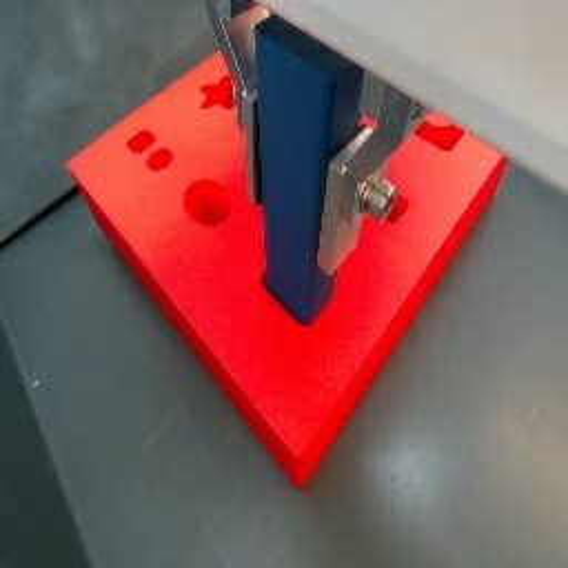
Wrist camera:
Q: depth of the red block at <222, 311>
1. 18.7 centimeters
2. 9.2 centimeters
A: 1
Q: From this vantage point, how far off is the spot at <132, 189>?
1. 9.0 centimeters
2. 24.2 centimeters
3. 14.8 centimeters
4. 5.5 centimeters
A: 2
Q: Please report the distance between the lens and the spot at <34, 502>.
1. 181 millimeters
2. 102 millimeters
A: 1
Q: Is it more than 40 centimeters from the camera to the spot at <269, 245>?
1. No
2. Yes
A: 1
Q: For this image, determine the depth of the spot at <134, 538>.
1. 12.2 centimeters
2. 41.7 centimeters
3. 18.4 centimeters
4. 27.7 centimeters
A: 3
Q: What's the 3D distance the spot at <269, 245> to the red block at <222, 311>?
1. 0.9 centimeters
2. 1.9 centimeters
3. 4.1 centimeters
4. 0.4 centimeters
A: 3
